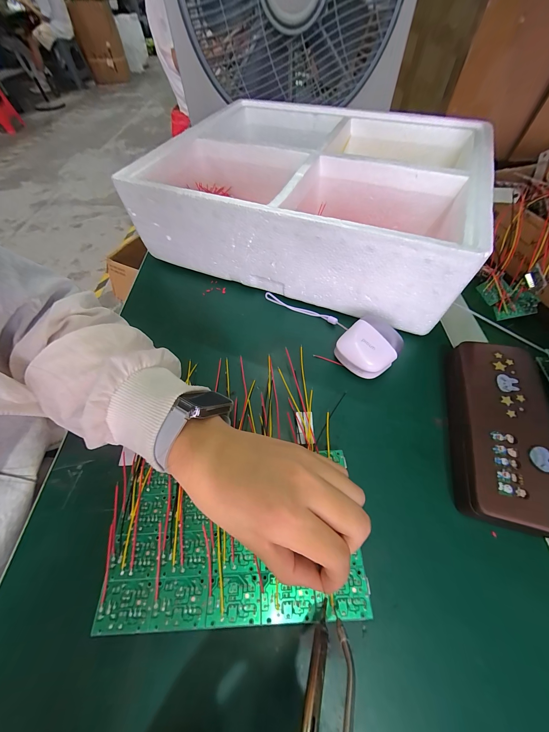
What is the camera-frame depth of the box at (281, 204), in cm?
36.1
